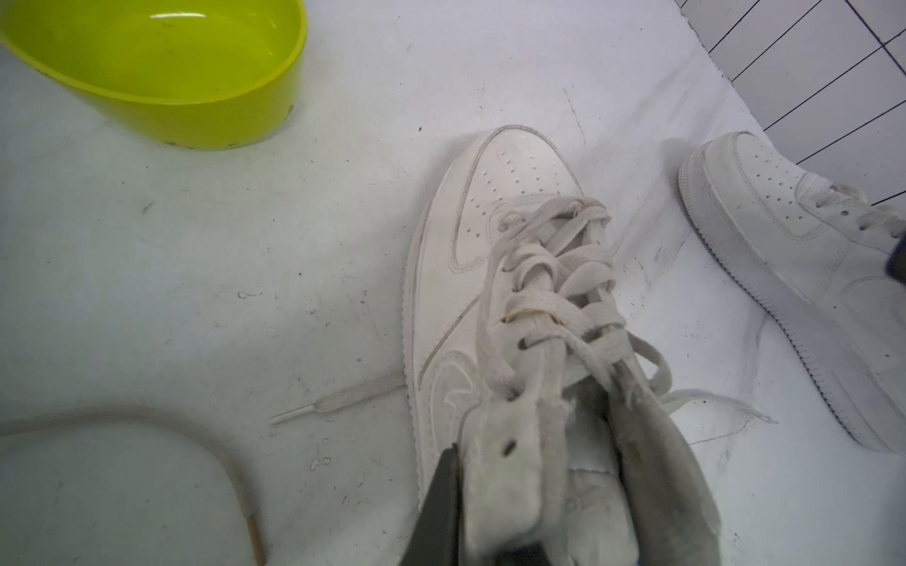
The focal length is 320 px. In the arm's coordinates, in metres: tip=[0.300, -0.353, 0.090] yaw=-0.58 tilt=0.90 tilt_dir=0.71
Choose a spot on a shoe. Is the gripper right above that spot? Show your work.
Shoe: pixel (791, 228)
Where the gripper would land: (466, 463)
Error right in the image ≈ 0.258 m
Error up in the image ≈ 0.135 m
Image right, in the arm's axes = (cos(yaw), sin(yaw)) = (cos(-0.58), sin(-0.58)) = (0.836, -0.548)
Image up, in the arm's axes = (-sin(yaw), cos(yaw)) = (0.548, 0.836)
Move = error right × image right + error up × image up = 0.258 × (0.836, -0.548) + 0.135 × (0.548, 0.836) = (0.290, -0.029) m
New position = tip + move = (0.300, -0.353) + (0.290, -0.029) = (0.590, -0.382) m
Distance to move = √(0.290² + (-0.029)²) = 0.291 m
Lined up (within 0.02 m)? 0.291 ≥ 0.02, so no
